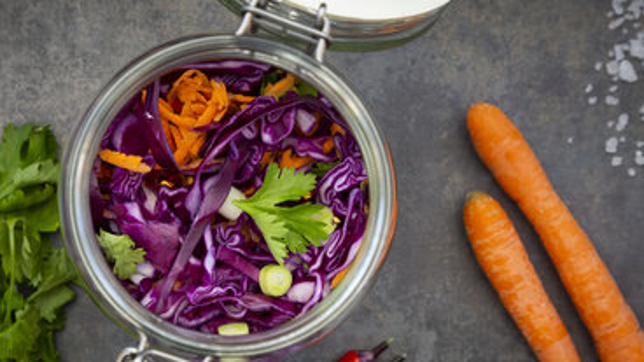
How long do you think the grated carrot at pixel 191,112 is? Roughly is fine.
3 centimetres
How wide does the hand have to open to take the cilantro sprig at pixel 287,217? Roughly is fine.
3 centimetres
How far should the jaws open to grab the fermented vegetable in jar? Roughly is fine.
10 centimetres
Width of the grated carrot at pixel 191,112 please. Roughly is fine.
2 centimetres
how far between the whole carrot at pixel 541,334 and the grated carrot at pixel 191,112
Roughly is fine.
18 centimetres
